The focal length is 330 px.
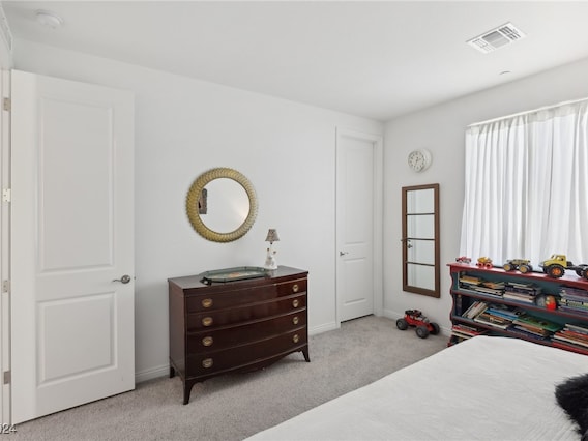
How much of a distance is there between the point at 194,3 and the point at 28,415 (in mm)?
2884

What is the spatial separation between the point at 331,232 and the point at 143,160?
2246 millimetres

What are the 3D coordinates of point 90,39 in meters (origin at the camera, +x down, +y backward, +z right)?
(-1.30, -2.38, -1.47)

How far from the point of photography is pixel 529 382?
1.42 meters

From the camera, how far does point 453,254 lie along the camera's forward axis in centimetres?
380

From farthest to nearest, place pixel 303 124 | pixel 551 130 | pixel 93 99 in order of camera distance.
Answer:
pixel 303 124 > pixel 551 130 > pixel 93 99

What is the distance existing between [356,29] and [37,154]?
2343 mm

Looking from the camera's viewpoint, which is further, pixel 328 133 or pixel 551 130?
pixel 328 133

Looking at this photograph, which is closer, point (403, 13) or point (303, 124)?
point (403, 13)

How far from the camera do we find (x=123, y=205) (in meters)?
2.55

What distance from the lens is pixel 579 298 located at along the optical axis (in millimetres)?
2653

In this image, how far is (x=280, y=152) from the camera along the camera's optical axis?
3.64 meters

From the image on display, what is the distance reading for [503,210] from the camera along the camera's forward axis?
332cm

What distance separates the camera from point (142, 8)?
204 centimetres

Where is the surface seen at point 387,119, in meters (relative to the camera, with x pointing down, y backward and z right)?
(-1.34, -4.45, 1.24)

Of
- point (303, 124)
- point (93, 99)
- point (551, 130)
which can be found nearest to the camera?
point (93, 99)

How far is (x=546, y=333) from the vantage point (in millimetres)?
2837

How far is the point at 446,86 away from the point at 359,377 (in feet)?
9.44

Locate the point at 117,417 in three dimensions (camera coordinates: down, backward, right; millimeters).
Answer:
(1348, -2262, -1208)

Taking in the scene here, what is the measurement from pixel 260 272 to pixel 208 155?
47.4 inches

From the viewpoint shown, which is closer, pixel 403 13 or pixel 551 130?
pixel 403 13

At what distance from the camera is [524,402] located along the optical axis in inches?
50.0

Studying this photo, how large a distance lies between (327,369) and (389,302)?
1.81 metres
